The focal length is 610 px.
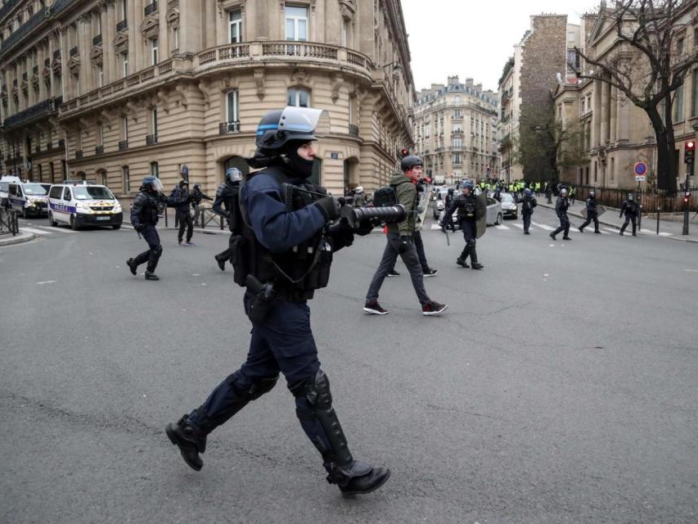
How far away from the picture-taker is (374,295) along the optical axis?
24.5ft

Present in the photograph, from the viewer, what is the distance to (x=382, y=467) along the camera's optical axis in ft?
10.1

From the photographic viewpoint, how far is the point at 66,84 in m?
45.5

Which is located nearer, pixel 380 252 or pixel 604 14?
pixel 380 252

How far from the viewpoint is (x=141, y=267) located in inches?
477

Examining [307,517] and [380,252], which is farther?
[380,252]

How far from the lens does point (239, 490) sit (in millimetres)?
3050

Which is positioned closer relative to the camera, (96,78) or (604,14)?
(604,14)

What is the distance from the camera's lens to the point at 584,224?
71.5 ft

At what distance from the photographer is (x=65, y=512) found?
2.83m

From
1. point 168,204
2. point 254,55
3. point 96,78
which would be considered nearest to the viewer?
point 168,204

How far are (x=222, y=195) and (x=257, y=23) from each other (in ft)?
67.0

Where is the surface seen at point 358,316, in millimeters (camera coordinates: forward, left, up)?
(7390, -118, -661)

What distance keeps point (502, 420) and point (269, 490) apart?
5.51ft

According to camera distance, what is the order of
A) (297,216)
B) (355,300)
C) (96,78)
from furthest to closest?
(96,78) → (355,300) → (297,216)

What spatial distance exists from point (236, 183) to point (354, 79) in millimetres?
21522

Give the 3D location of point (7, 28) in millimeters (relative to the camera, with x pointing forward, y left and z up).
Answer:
(57670, 32699, 22388)

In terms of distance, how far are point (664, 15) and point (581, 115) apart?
36538 mm

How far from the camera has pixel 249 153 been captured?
29359mm

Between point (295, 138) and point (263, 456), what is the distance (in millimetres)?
1774

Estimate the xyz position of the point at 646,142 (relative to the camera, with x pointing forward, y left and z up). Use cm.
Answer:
(4784, -2318, 936)

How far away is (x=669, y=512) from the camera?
111 inches

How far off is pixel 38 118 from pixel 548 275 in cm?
4949
